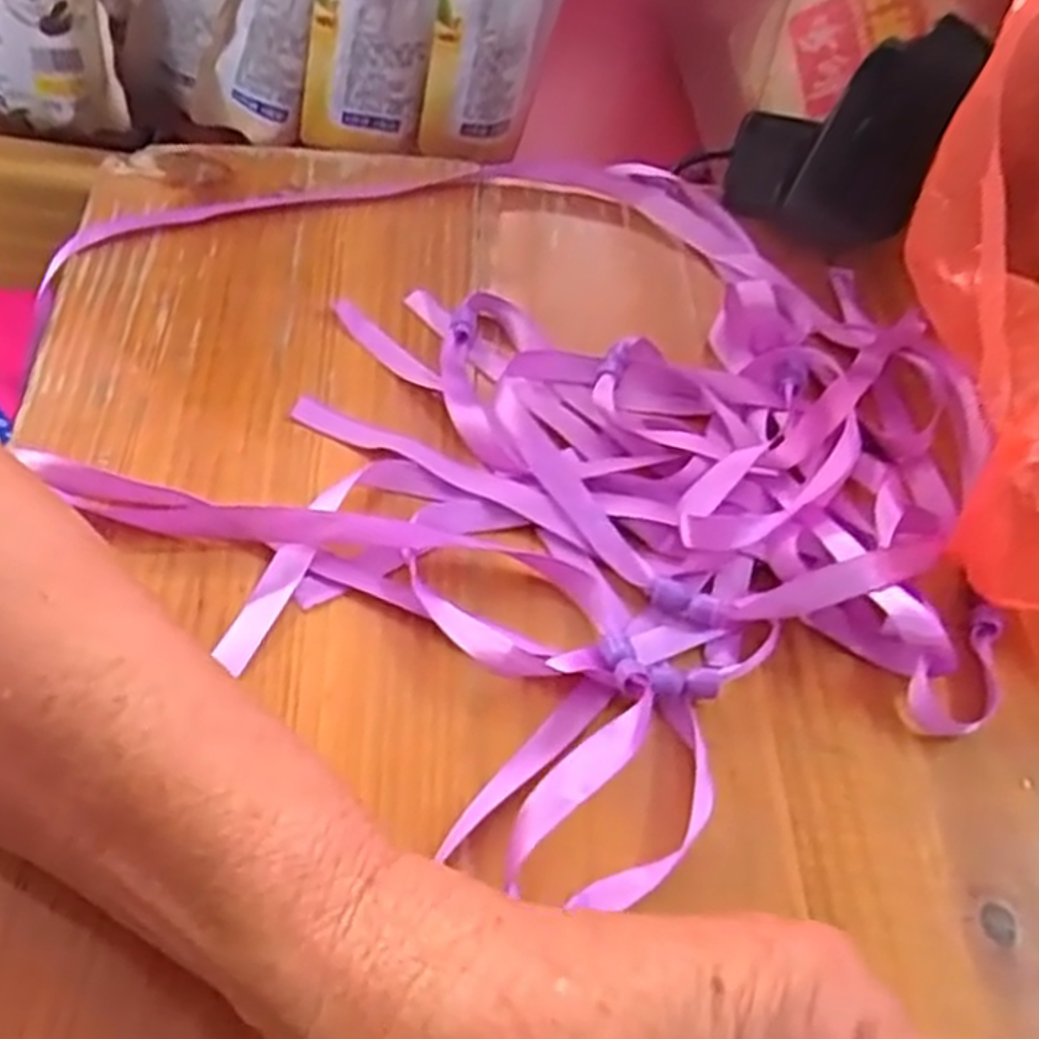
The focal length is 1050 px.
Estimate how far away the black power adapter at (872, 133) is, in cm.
36.9
